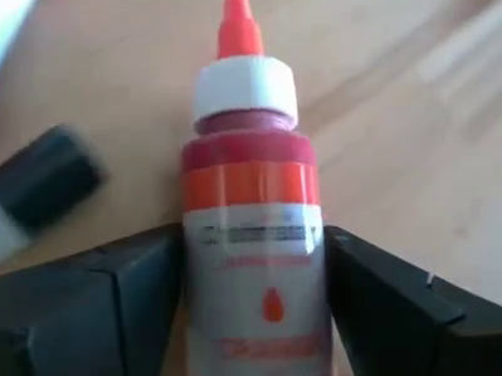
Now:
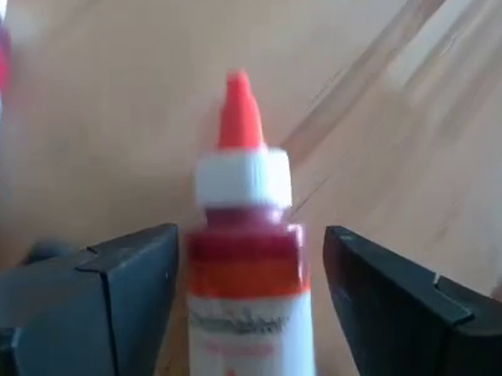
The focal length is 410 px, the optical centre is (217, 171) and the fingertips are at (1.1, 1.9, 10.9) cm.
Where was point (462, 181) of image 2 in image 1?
[483, 185]
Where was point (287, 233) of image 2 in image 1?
[299, 137]
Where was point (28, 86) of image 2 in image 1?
out of view
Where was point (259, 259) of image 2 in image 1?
[270, 160]
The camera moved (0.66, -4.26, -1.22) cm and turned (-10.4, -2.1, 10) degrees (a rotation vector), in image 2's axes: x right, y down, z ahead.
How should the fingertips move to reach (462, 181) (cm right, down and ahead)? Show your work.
Match in image 1: (483, 185)
Lens distortion: small
Corrected for the turn = (483, 185) rotated by (10.4, 2.1, -10) degrees = (502, 60)
Parallax in y = 60 - 181 = -121 px
Pixels from centre = 60 - 171 = -111 px
Depth = (focal length * move down - pixels from centre * move ahead) / parallax = (410 * (-4.26) - (-111) * (-1.22)) / (-121) = (-1746.6 - 135.42) / (-121) = -1882.02 / (-121) = 15.6 cm
Right of the camera = (x - centre x) * depth / focal length = (462 - 217) * 15.6 / 410 = 9.3 cm
Down from the camera = (y - centre y) * depth / focal length = (181 - 171) * 15.6 / 410 = 0.4 cm
Offset = (right, down, depth) - fingertips = (9.3, 0.4, 15.6) - (1.1, 1.9, 10.9) = (8.2, -1.5, 4.7) cm
Is that point where the fingertips would close? no
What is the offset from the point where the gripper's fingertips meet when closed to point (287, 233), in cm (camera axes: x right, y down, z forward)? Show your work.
Match in image 1: (299, 137)
Lens distortion: small
Corrected for the turn = (299, 137) rotated by (10.4, 2.1, -10) degrees = (304, 44)
Parallax in y = 44 - 233 = -189 px
Pixels from centre = 44 - 171 = -127 px
Depth = (focal length * move down - pixels from centre * move ahead) / parallax = (410 * (-4.26) - (-127) * (-1.22)) / (-189) = (-1746.6 - 154.94) / (-189) = -1901.54 / (-189) = 10.1 cm
Right of the camera = (x - centre x) * depth / focal length = (287 - 217) * 10.1 / 410 = 1.7 cm
Down from the camera = (y - centre y) * depth / focal length = (233 - 171) * 10.1 / 410 = 1.5 cm
Offset = (right, down, depth) - fingertips = (1.7, 1.5, 10.1) - (1.1, 1.9, 10.9) = (0.6, -0.4, -0.8) cm
Is that point where the fingertips would close? yes
